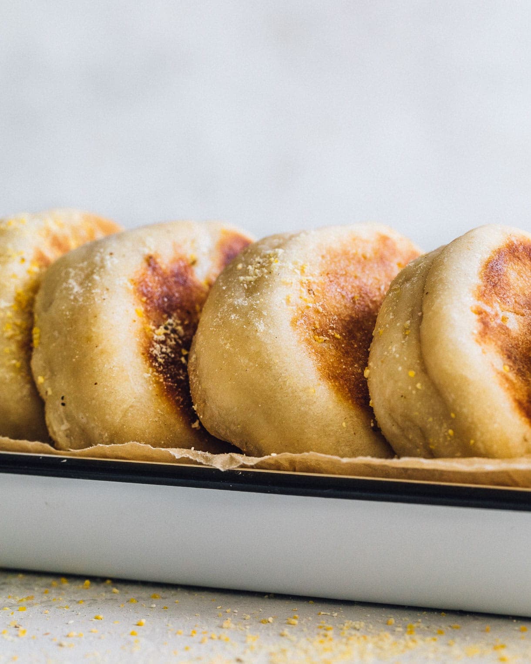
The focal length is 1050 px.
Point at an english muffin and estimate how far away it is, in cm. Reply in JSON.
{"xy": [296, 342], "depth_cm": 34.8}
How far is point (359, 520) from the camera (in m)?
0.315
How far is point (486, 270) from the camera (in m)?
0.340
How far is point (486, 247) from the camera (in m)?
0.346
